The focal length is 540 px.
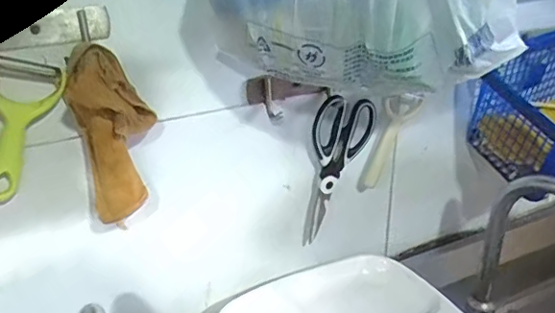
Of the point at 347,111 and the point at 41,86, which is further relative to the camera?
the point at 347,111

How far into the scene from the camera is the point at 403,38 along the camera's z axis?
42.5cm

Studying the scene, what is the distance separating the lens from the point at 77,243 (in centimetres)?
58.4

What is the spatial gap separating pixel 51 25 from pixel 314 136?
0.311 meters

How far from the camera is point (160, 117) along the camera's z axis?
575 mm

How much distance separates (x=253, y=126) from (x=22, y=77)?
241 millimetres

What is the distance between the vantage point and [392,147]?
2.397 feet

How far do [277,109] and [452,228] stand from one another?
0.392 metres

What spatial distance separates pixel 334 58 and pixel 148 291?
1.243ft

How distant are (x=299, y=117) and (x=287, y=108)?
1.9 centimetres

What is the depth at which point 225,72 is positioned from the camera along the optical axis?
0.570 metres

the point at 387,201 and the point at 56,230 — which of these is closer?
the point at 56,230

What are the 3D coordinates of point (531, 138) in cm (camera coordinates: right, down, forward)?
(30.3, -2.1, 65.0)

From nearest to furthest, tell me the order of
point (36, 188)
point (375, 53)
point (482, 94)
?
1. point (375, 53)
2. point (36, 188)
3. point (482, 94)

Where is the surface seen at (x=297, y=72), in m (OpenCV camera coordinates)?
(0.017, -0.072, 0.469)

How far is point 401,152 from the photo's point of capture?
2.436 feet

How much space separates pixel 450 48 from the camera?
0.428 metres

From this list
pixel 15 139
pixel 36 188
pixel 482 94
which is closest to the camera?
pixel 15 139

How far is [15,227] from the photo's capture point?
1.791 feet

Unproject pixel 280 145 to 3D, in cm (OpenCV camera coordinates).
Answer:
(0.4, -1.3, 64.1)

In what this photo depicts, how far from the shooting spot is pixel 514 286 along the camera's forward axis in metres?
1.045

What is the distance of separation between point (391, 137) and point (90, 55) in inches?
15.73

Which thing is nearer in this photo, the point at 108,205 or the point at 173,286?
the point at 108,205
